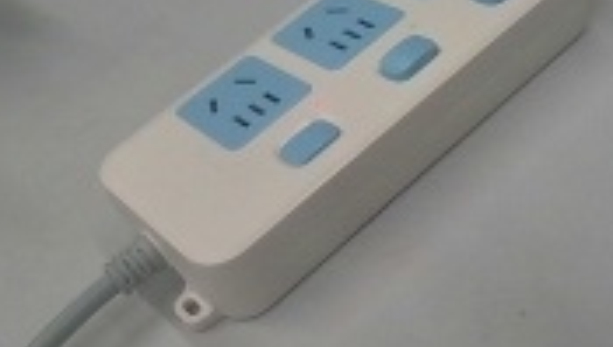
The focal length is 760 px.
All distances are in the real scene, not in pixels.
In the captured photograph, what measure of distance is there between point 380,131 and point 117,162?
0.273 ft

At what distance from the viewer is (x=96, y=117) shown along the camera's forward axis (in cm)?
31.1

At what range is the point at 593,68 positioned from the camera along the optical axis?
10.20 inches

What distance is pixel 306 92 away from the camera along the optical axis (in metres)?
0.240

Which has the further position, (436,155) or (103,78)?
(103,78)

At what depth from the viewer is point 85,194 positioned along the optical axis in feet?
0.918

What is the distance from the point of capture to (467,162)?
0.798 ft

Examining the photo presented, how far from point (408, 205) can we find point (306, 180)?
0.131 feet

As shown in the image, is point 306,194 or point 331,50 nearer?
point 306,194

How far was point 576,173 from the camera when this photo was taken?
230 mm

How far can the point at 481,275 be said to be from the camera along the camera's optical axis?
213 mm

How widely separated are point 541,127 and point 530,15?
0.113ft

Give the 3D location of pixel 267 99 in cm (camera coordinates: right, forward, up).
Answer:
(-1.3, 24.2, 2.3)

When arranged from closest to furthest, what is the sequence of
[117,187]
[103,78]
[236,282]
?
[236,282] → [117,187] → [103,78]

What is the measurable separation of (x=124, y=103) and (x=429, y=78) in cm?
13.8

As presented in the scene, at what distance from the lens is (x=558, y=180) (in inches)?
9.05

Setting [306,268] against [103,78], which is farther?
[103,78]

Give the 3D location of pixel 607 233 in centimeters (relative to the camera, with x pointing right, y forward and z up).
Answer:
(8.2, 21.3, -1.7)

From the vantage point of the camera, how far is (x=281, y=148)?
22.5 cm

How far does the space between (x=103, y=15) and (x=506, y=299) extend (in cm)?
24.8

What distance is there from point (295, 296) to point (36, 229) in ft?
0.359

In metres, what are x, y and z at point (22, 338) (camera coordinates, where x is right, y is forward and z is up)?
(-0.093, 0.238, -0.054)

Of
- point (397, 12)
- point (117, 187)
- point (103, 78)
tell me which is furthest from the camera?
point (103, 78)
